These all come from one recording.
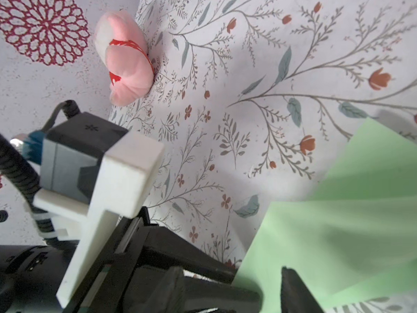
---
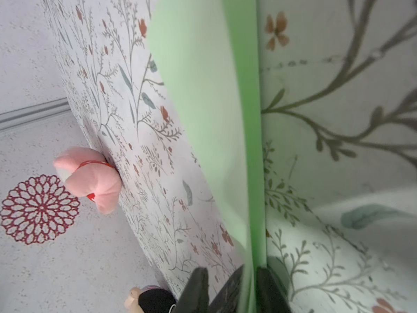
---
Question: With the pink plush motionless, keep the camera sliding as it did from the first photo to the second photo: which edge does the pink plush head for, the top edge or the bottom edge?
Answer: the bottom edge

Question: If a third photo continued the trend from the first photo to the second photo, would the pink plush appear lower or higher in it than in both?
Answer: lower

